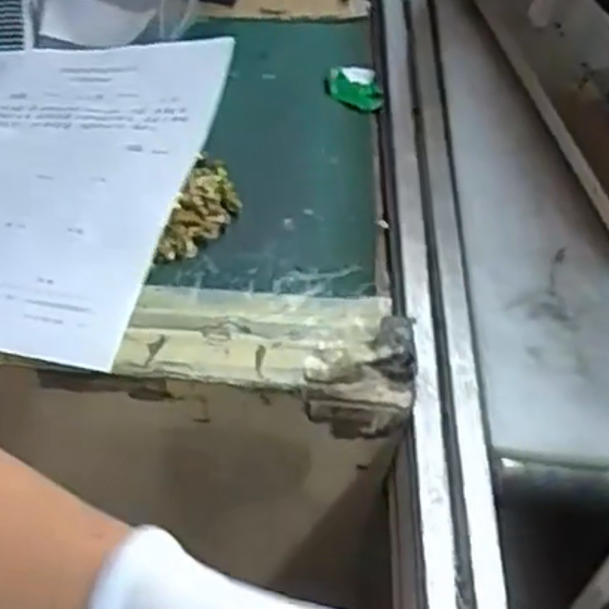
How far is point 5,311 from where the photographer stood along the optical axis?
0.499m

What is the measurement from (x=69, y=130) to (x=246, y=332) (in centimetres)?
22.4

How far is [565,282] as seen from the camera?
0.616 meters

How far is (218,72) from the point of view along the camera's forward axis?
0.637 m

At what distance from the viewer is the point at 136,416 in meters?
0.525

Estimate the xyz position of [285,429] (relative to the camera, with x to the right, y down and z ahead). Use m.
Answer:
(-0.012, 0.076, 0.531)

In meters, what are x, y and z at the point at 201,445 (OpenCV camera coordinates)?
(-0.065, 0.089, 0.546)

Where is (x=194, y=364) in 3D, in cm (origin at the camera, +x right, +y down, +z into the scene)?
(-6.4, 3.5, 50.2)

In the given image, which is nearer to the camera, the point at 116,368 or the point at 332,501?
the point at 116,368

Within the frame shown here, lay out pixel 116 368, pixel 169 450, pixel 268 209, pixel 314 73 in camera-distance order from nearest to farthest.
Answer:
pixel 116 368 < pixel 169 450 < pixel 268 209 < pixel 314 73

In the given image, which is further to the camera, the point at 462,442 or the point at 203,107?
the point at 203,107

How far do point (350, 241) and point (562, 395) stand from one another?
0.527 ft

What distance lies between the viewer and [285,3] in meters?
0.800

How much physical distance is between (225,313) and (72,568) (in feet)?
0.792

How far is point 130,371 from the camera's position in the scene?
495 mm

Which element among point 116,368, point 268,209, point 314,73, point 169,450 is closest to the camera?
point 116,368

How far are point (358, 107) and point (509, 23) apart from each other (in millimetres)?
244

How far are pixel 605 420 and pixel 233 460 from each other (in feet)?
0.722

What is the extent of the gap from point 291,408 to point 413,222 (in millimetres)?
183

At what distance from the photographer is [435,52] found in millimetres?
828

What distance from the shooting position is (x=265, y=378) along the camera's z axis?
501 millimetres

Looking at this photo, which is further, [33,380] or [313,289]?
[313,289]

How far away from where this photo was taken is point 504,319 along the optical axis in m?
0.580
